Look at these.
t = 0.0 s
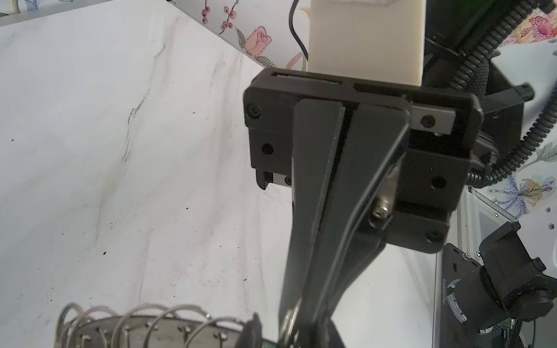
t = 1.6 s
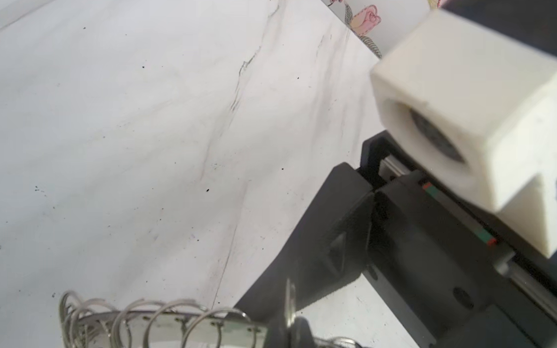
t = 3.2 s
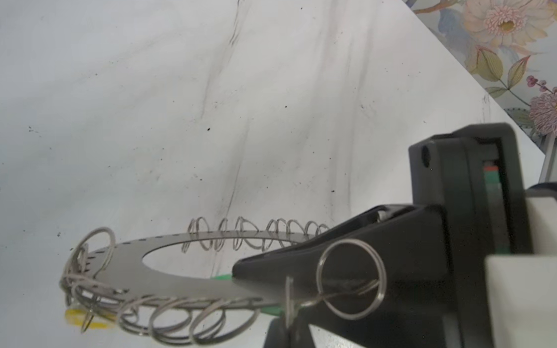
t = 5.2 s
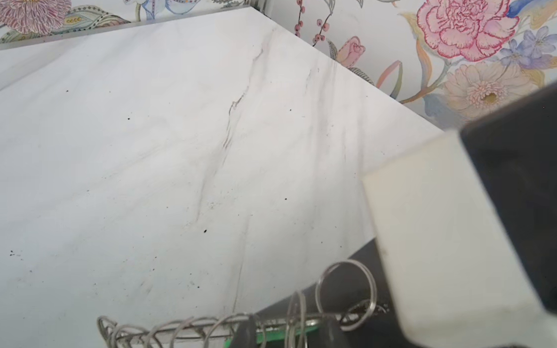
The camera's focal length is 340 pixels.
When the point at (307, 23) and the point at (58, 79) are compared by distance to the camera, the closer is the point at (58, 79).
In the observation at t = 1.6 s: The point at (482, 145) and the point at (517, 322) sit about 2.7 in from each other.
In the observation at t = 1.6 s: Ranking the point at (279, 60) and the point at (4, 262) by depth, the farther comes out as the point at (279, 60).
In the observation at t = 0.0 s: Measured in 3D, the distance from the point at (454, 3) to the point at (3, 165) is 16.8 in.
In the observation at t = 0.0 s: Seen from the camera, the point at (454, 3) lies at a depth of 6.7 in.
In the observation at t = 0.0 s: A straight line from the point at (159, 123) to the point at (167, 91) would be 2.8 in long.
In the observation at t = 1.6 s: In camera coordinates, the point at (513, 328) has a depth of 3.9 in.
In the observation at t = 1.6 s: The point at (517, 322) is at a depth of 3.9 in.
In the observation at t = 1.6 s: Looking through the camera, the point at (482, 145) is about 2.4 in away.
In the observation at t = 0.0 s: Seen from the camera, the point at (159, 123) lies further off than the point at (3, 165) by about 4.7 in.
